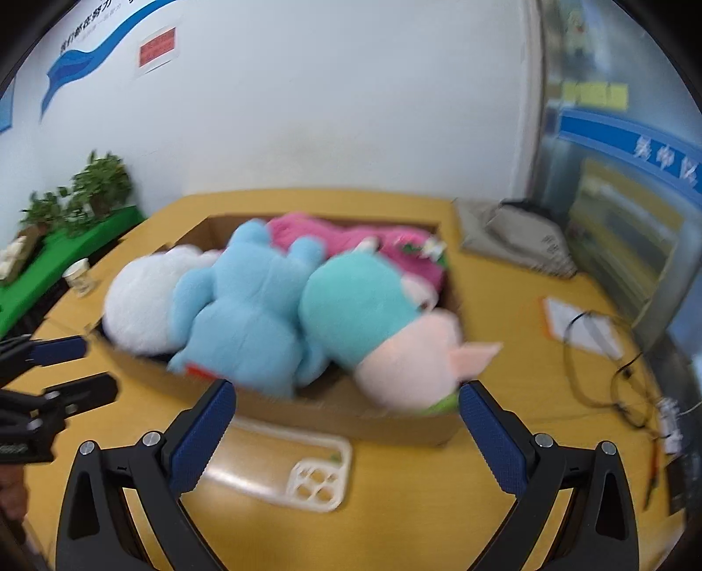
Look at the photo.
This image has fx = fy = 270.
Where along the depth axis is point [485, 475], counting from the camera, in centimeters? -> It's roughly 20.1cm from the lens.
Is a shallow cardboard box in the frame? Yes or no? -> Yes.
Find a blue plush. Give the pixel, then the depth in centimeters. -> [246, 308], 24.4cm
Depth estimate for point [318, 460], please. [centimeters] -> Roughly 22.1cm.
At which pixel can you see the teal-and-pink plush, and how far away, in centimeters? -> [364, 316], 21.6cm
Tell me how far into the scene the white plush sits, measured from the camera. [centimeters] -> The depth is 23.4cm.
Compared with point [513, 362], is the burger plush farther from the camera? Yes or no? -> I don't see the burger plush anywhere in the frame.
